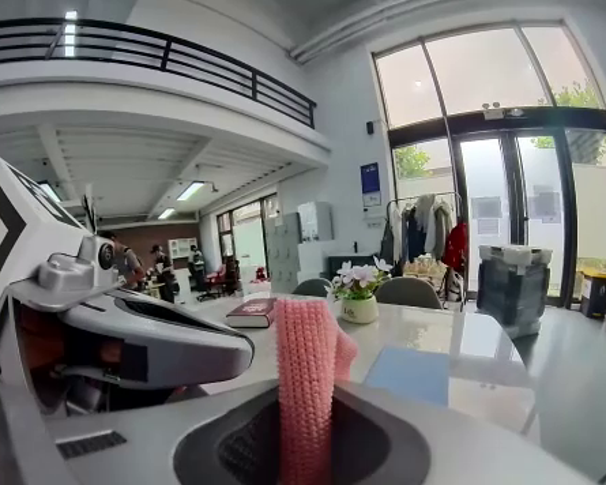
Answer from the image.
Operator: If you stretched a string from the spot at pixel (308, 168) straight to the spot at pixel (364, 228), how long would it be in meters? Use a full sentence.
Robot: A straight line from the spot at pixel (308, 168) to the spot at pixel (364, 228) would be 1.67 m long.
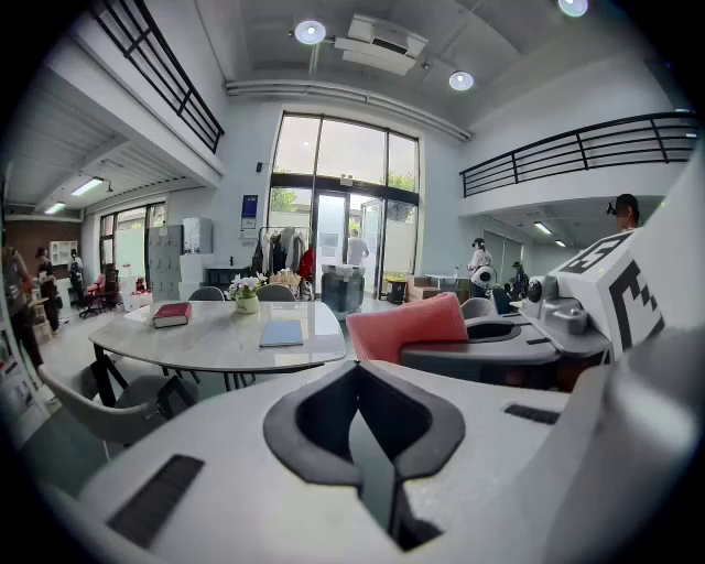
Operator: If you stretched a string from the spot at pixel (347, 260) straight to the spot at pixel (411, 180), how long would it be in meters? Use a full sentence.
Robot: A straight line from the spot at pixel (347, 260) to the spot at pixel (411, 180) would be 2.78 m long.
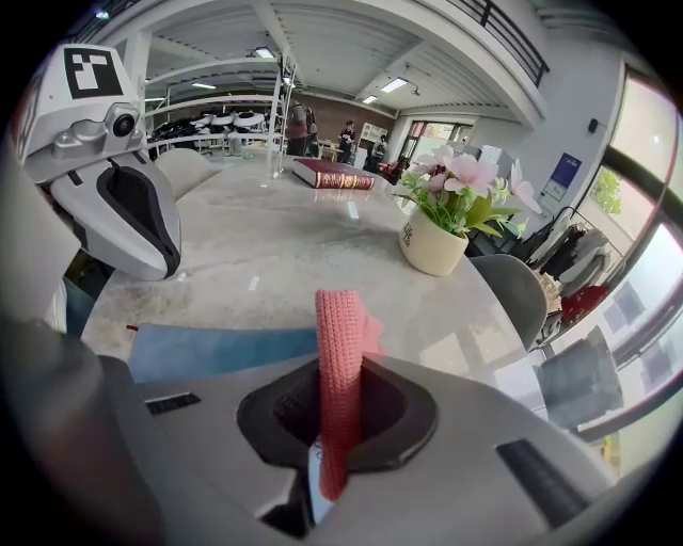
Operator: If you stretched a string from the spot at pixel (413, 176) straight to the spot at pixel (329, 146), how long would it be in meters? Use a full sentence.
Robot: A straight line from the spot at pixel (413, 176) to the spot at pixel (329, 146) would be 5.36 m long.
